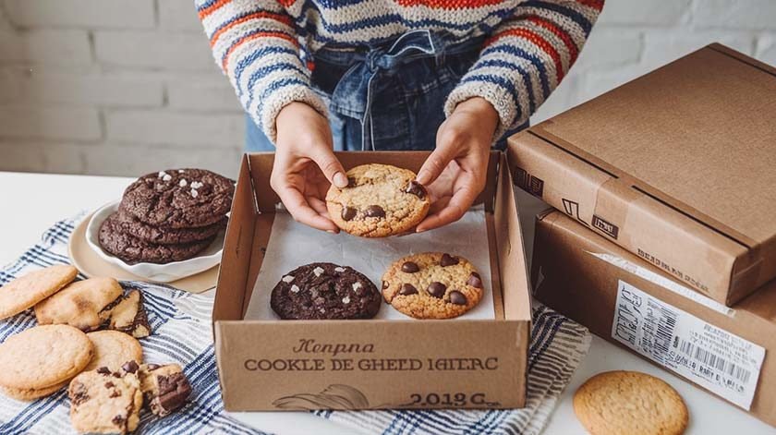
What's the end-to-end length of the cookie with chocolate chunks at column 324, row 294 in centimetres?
8.9
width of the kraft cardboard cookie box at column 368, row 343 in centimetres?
24.1
